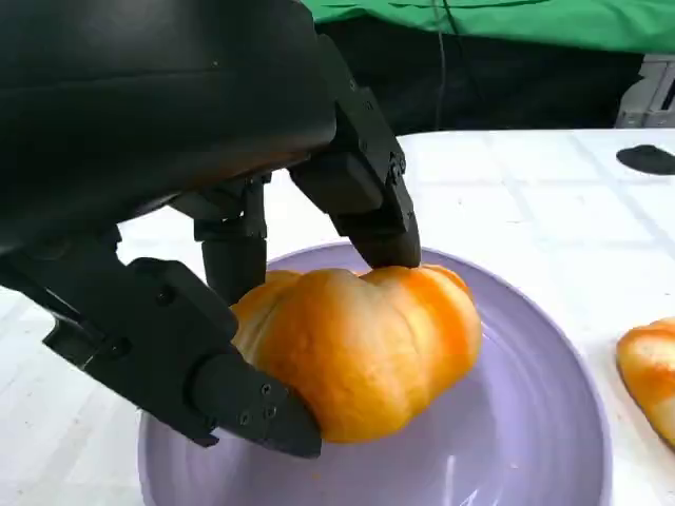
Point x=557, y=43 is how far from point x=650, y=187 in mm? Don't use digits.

Two hundred eighty-four millimetres

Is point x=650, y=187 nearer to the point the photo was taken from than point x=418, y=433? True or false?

False

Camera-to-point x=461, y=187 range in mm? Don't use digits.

Three hundred sixty-six millimetres

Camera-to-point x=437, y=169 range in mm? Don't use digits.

Three hundred ninety-four millimetres

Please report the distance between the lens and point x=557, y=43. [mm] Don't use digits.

Five hundred thirty-four millimetres

